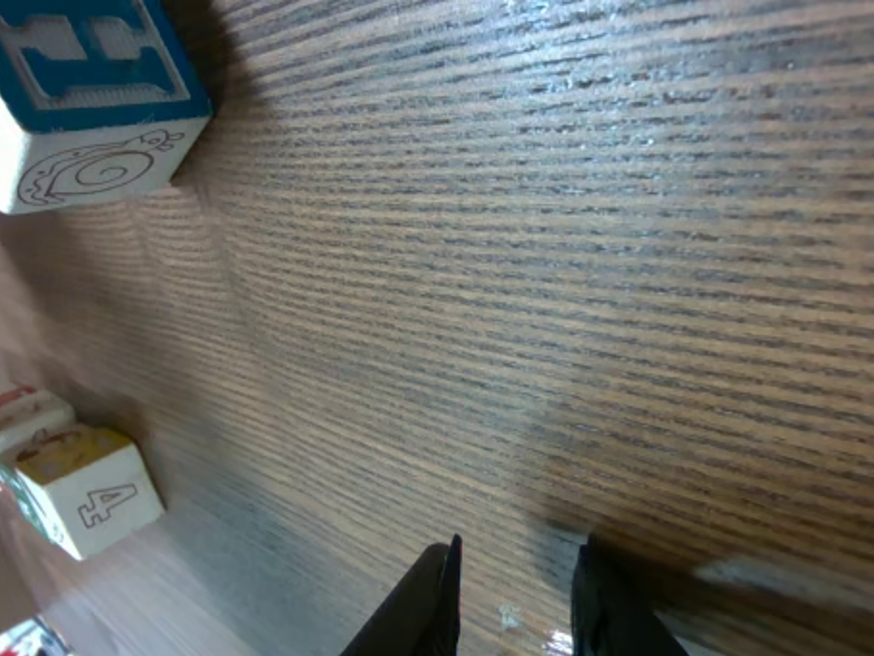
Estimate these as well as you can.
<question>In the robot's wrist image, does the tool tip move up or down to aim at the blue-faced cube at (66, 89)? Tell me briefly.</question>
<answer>Up, in its own frame.</answer>
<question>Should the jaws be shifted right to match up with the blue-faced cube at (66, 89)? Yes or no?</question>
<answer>No.</answer>
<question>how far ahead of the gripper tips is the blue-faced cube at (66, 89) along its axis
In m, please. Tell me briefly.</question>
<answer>The blue-faced cube at (66, 89): 0.028 metres.</answer>
